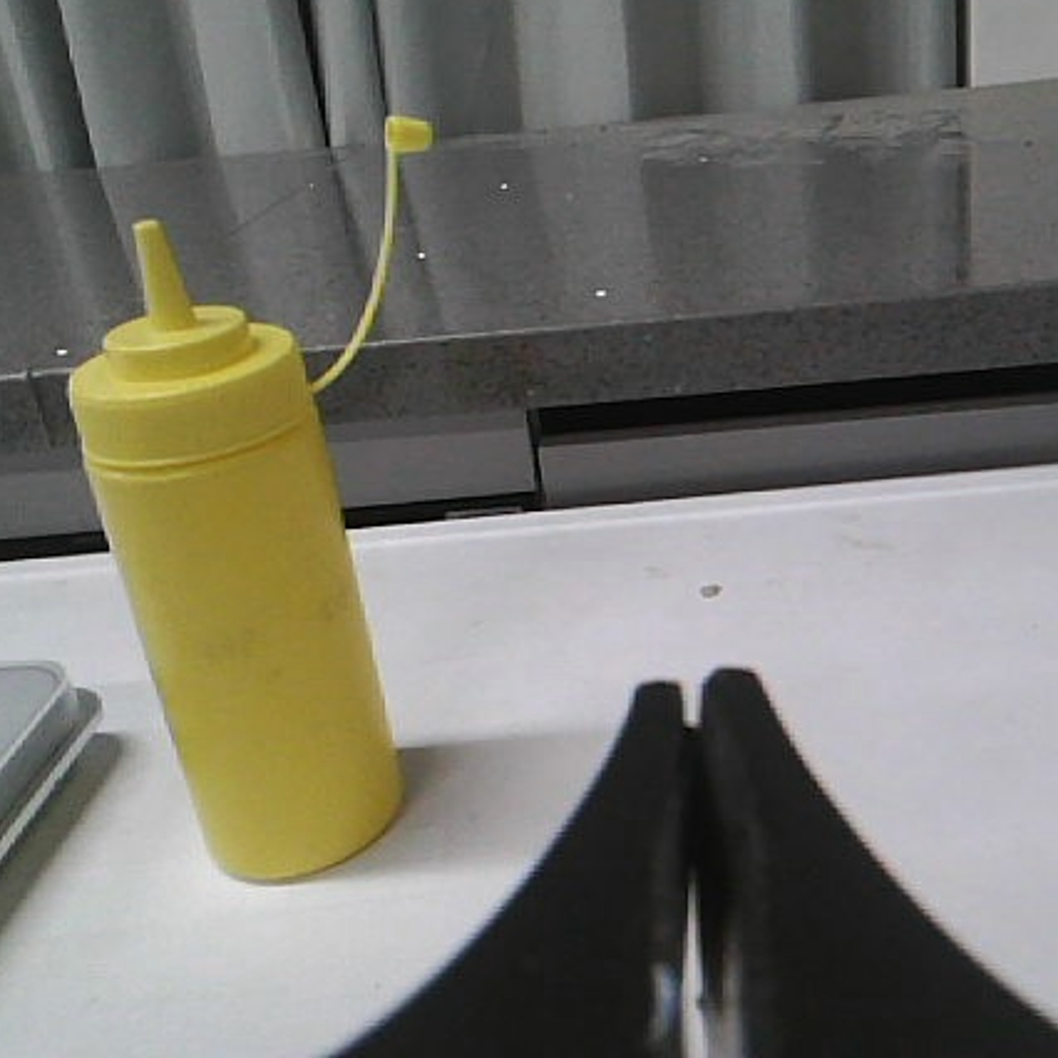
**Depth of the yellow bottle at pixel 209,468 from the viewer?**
Maybe 331 millimetres.

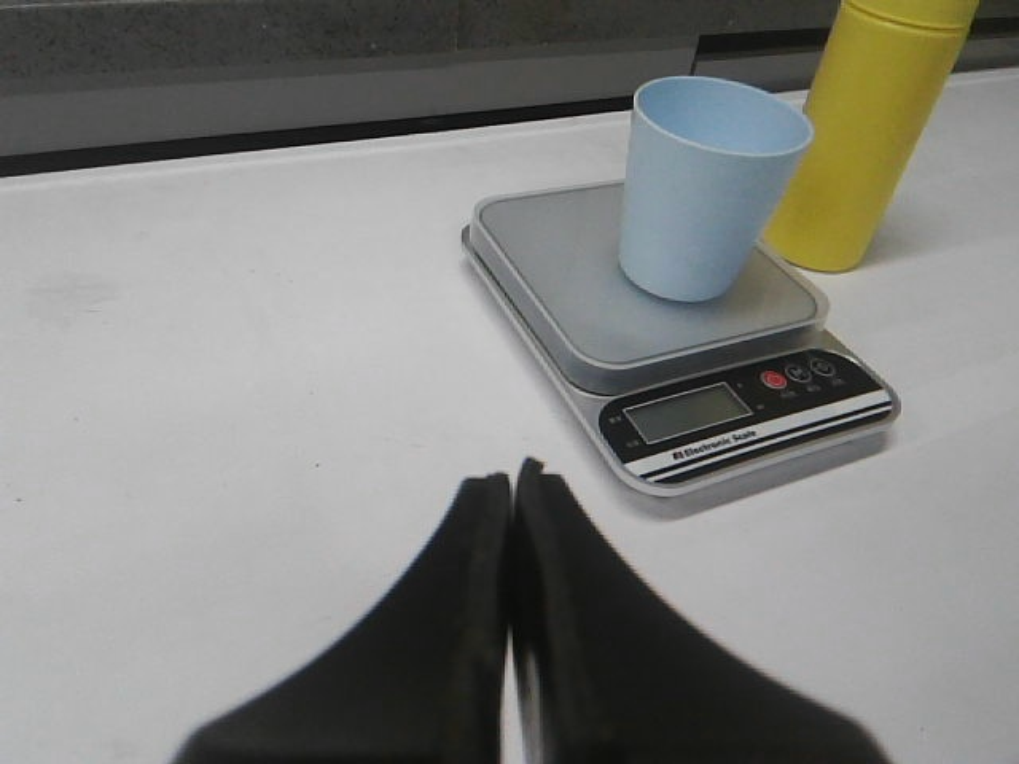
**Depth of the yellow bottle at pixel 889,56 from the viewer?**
Maybe 388 millimetres.

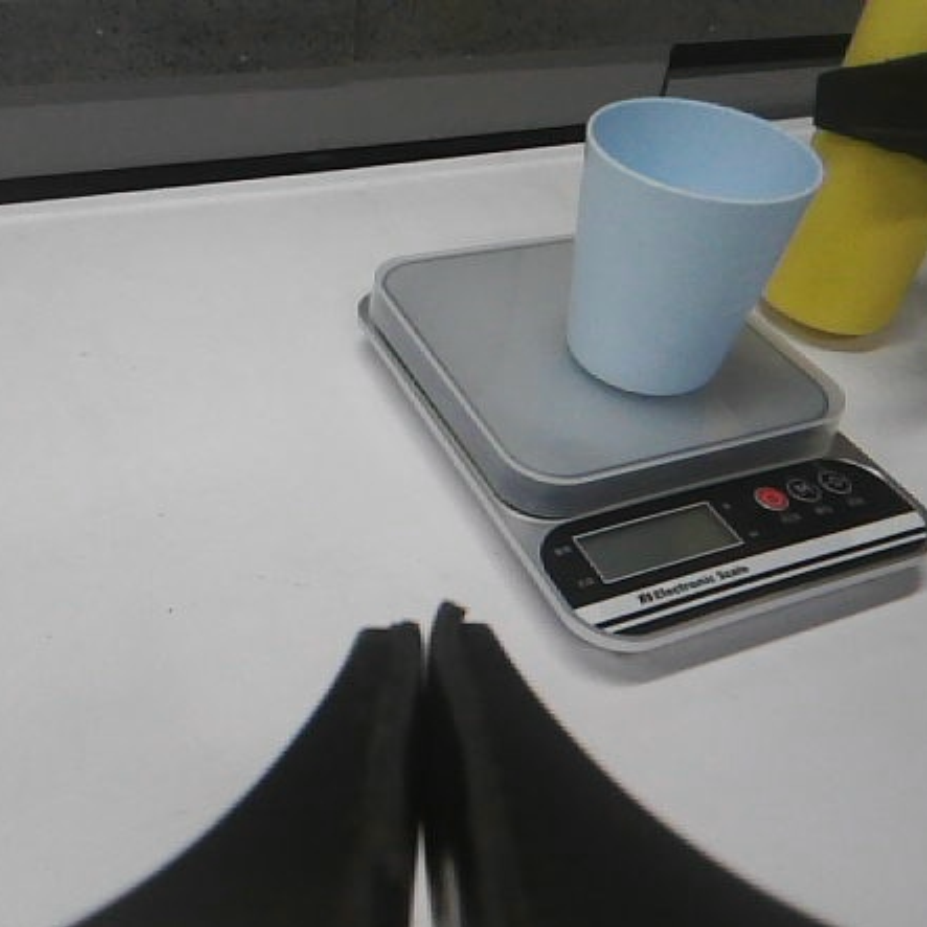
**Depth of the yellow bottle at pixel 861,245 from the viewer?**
Maybe 437 millimetres.

